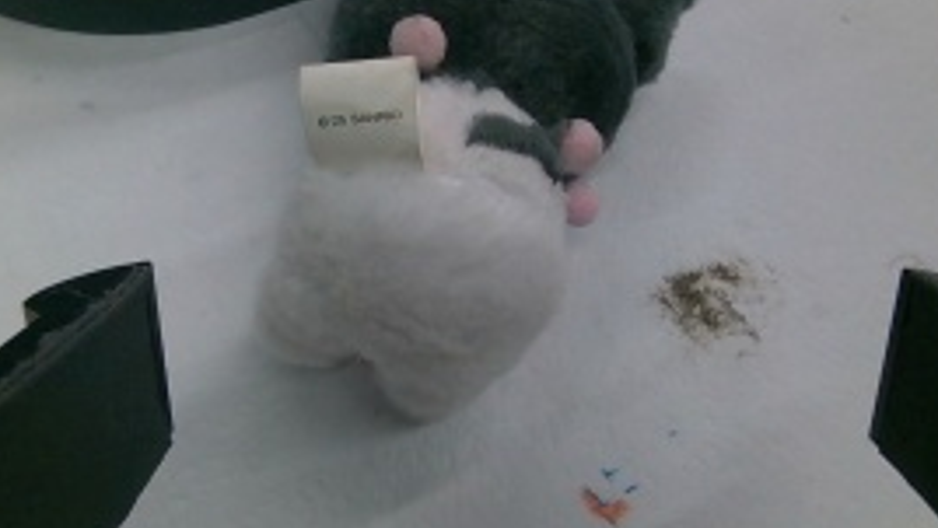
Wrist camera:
If a detector's box slid from the plush toy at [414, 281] onto the grey plush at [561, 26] by mistake, did it slide left or right?
(a) left (b) right
-> (b)
Does the grey plush sit sideways between the plush toy and the image's right edge?
(a) no (b) yes
-> (b)
